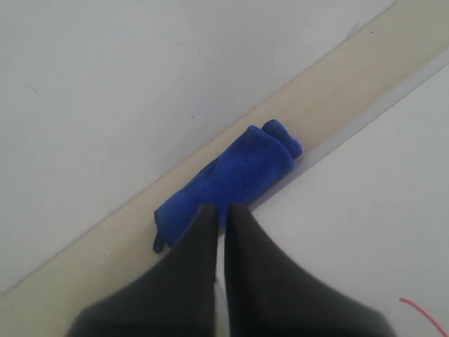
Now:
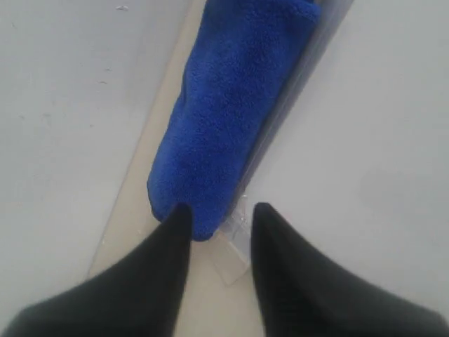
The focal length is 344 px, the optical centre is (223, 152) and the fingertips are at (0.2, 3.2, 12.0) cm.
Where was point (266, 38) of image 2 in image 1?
[270, 164]
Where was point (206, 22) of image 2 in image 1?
[240, 144]
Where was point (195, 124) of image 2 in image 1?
[216, 186]
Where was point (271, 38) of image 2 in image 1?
[272, 165]
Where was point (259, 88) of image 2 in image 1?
[258, 183]
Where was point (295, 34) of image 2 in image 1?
[281, 169]
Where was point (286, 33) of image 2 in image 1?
[279, 166]
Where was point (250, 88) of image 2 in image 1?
[254, 181]
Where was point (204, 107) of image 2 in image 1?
[226, 180]
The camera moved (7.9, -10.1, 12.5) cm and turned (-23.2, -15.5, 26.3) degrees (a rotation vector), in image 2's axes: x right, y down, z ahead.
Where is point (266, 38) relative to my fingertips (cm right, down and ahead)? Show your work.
In image 1: (270, 164)
Lens distortion: small
With the camera's turn undone = (270, 164) rotated by (23.2, 15.5, -26.3) degrees = (343, -33)
Disparity in x = 343 − 266 = 77 px
Pixels from centre = 343 − 223 = 120 px
Depth = (focal length × move right − pixels from centre × move ahead) ÷ disparity = (344 × 7.9 − 120 × 12.5) ÷ 77 = (2717.6 − 1500) ÷ 77 = 1217.6 ÷ 77 = 15.8 cm
Right of the camera = (x − centre x) × depth ÷ focal length = (266 − 223) × 15.8 ÷ 344 = 2.0 cm
Down from the camera = (y − centre y) × depth ÷ focal length = (38 − 152) × 15.8 ÷ 344 = -5.2 cm
From the fingertips = (right, down, depth) − fingertips = (2.0, -5.2, 15.8) − (0.2, 3.2, 12.0) = (1.8, -8.4, 3.8) cm
Would the fingertips close on that exact spot? no
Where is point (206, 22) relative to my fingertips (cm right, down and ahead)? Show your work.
In image 1: (240, 144)
Lens distortion: small
With the camera's turn undone = (240, 144) rotated by (23.2, 15.5, -26.3) degrees = (300, -37)
Disparity in x = 300 − 206 = 94 px
Pixels from centre = 300 − 223 = 77 px
Depth = (focal length × move right − pixels from centre × move ahead) ÷ disparity = (344 × 7.9 − 77 × 12.5) ÷ 94 = (2717.6 − 962.5) ÷ 94 = 1755.1 ÷ 94 = 18.7 cm
Right of the camera = (x − centre x) × depth ÷ focal length = (206 − 223) × 18.7 ÷ 344 = -0.9 cm
Down from the camera = (y − centre y) × depth ÷ focal length = (22 − 152) × 18.7 ÷ 344 = -7.1 cm
From the fingertips = (right, down, depth) − fingertips = (-0.9, -7.1, 18.7) − (0.2, 3.2, 12.0) = (-1.1, -10.3, 6.7) cm
Would the fingertips close on that exact spot? no
